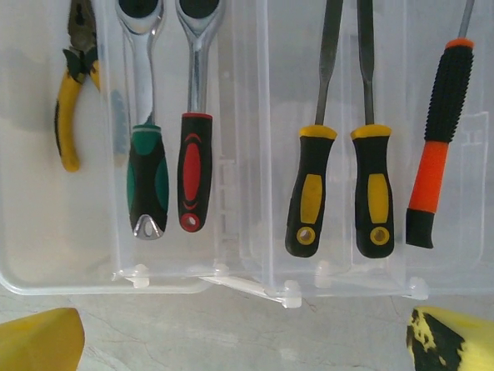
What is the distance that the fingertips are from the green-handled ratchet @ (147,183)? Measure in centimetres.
11.4
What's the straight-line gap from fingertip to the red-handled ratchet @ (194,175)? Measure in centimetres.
10.5
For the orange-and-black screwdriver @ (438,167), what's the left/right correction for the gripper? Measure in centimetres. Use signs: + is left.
-8.9
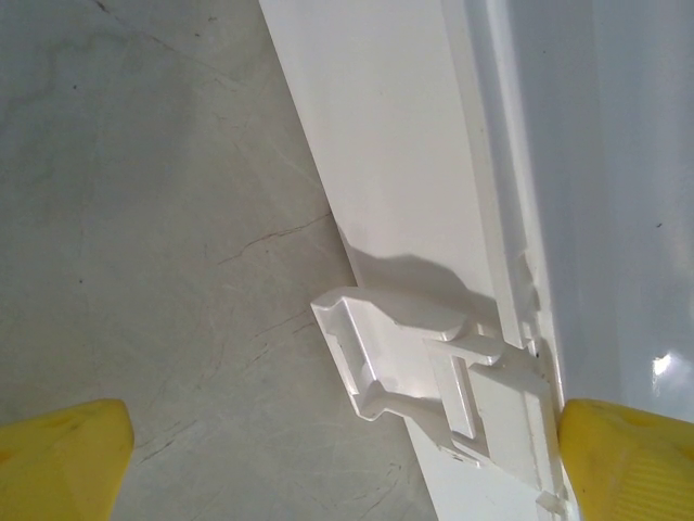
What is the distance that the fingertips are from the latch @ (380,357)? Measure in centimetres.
3.8
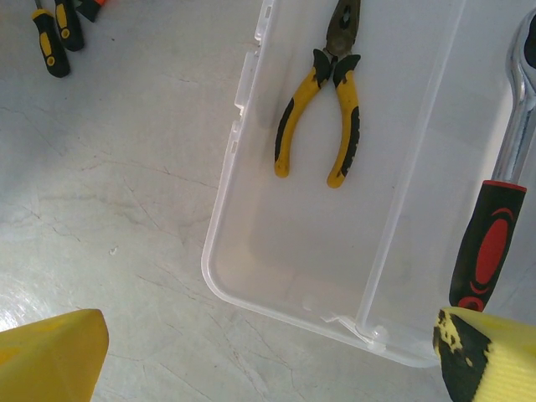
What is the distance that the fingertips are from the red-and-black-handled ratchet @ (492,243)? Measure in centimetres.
12.1
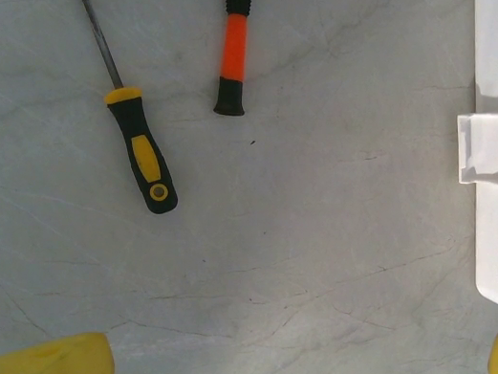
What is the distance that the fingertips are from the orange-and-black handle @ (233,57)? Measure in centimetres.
15.3
